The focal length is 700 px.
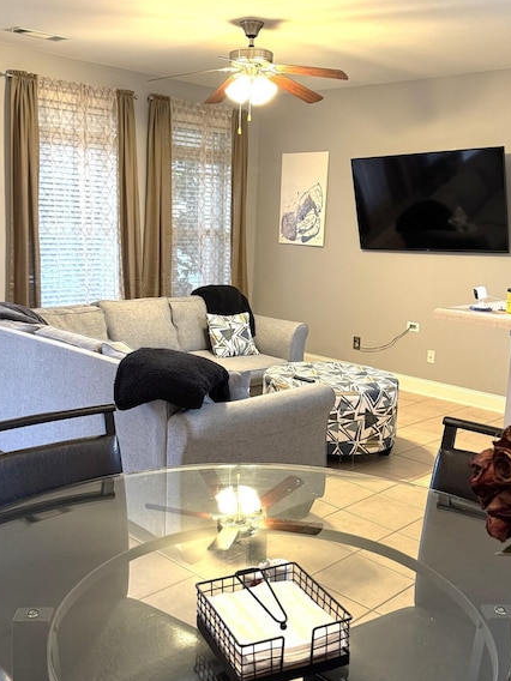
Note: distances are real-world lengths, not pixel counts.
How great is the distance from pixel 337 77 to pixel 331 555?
121 inches

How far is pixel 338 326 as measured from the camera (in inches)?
258

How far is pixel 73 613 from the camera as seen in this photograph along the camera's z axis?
1430 mm

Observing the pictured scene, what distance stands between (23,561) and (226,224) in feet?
17.5

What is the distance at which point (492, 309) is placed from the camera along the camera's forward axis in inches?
113

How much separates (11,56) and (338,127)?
2.80m

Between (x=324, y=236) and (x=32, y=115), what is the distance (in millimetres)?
2742

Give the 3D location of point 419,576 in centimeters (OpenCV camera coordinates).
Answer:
(38, 55, 166)

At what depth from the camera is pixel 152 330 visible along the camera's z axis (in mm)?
5236

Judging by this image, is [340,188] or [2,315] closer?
[2,315]

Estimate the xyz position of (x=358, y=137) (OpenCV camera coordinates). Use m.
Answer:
(0.90, -1.79, 6.16)

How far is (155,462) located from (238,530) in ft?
3.58

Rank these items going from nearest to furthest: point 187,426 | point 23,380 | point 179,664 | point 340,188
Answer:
point 179,664, point 187,426, point 23,380, point 340,188

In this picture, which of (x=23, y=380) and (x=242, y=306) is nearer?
(x=23, y=380)

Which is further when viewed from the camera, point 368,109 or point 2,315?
point 368,109

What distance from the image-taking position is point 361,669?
50.3 inches

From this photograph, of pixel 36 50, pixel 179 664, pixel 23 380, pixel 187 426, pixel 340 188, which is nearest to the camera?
pixel 179 664

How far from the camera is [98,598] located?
149cm

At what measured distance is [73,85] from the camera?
5479mm

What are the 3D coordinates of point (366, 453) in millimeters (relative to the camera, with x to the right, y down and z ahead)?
(658, 671, 4177)

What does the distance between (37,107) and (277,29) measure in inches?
79.3

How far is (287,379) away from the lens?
14.5 ft

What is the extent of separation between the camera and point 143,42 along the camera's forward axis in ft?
15.8
